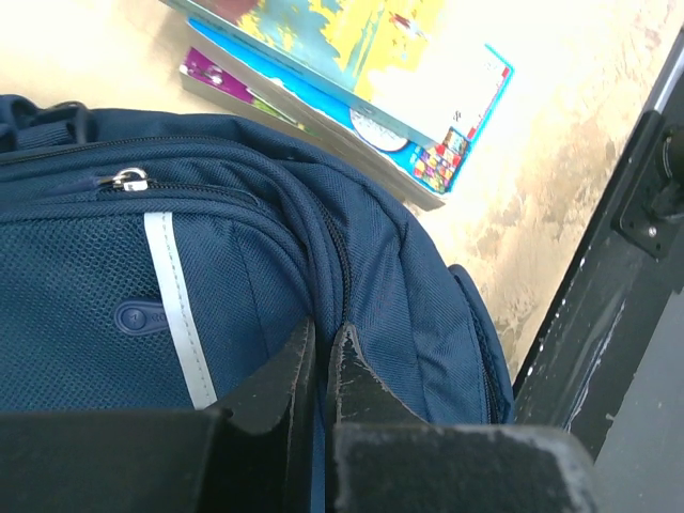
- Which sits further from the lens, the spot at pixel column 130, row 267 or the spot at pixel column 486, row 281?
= spot at pixel column 486, row 281
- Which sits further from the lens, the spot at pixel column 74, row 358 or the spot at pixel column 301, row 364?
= spot at pixel column 74, row 358
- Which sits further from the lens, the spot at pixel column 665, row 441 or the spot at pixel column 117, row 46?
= spot at pixel column 665, row 441
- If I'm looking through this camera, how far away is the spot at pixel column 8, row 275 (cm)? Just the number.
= 13.4
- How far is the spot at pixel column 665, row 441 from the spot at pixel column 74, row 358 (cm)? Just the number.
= 52.8
